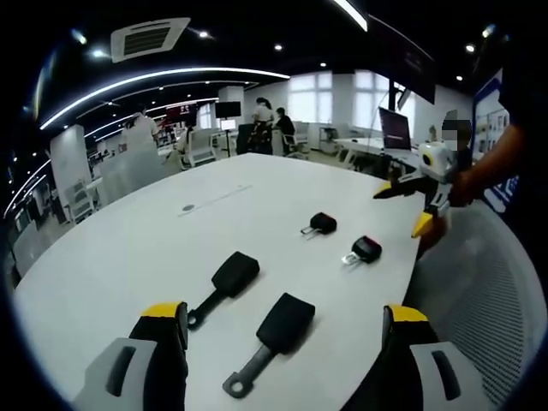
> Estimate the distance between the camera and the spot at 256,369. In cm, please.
16.0
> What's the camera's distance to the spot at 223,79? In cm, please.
408.5
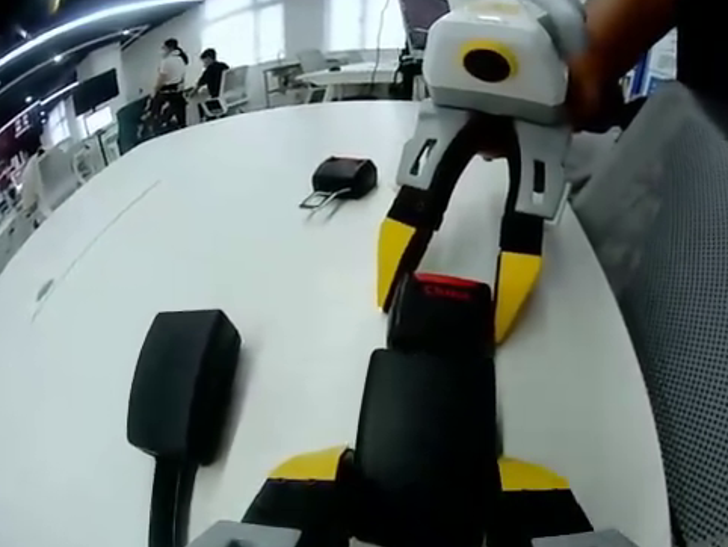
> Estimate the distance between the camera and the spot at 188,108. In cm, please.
292.9
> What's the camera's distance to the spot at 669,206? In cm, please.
14.4
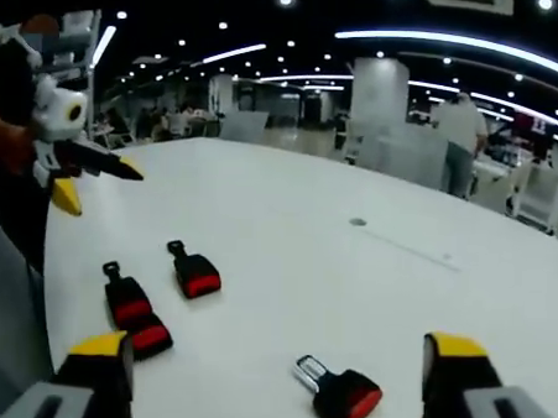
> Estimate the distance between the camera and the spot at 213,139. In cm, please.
183.2
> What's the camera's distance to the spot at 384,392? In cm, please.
19.0
